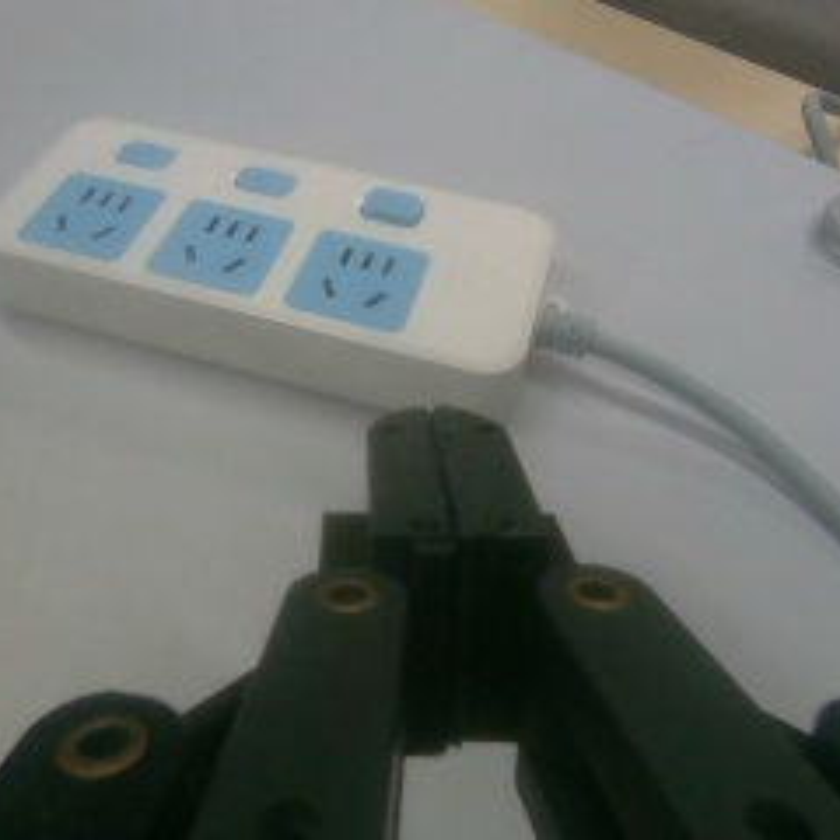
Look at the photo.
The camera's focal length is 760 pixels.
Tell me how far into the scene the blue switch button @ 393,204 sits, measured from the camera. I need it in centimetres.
23 centimetres.
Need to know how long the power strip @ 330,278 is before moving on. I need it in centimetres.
16 centimetres.
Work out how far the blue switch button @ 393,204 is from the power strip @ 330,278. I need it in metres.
0.04 metres.
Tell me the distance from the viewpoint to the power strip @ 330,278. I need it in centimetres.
22 centimetres.
